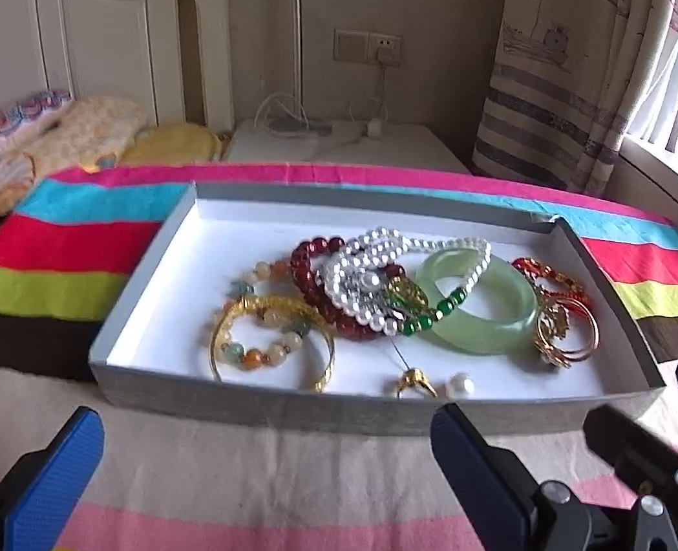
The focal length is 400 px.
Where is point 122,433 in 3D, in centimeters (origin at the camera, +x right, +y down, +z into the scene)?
(-9.4, 7.0, 14.7)

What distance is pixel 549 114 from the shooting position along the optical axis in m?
0.691

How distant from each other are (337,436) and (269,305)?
76 millimetres

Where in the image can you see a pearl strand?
(373, 268)

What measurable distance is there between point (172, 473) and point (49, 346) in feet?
0.363

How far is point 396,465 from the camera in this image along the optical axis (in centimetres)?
15.4

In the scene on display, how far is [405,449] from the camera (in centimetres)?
16.1

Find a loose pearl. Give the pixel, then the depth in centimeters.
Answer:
(461, 386), 18.4 centimeters

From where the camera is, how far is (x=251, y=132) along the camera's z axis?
0.889 meters

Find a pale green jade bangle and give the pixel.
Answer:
[505,326]

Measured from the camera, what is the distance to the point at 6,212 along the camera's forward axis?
54.6 centimetres

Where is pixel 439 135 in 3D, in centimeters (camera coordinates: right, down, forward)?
(29.6, -39.4, 106.2)

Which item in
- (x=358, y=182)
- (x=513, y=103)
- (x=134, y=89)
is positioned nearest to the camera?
(x=358, y=182)

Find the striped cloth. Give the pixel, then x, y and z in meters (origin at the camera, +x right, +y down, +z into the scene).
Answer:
(256,520), at (-0.028, 0.093, 0.128)

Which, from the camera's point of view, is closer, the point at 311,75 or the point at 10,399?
the point at 10,399

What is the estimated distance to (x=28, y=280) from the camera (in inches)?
8.52

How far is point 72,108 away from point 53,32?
260 millimetres

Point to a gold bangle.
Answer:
(321, 365)

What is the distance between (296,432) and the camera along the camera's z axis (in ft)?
0.532

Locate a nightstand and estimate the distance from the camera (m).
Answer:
[334,145], 0.835 m

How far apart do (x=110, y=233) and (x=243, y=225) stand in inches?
4.16

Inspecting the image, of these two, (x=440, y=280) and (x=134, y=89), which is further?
(x=134, y=89)

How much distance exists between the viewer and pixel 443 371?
19.5cm
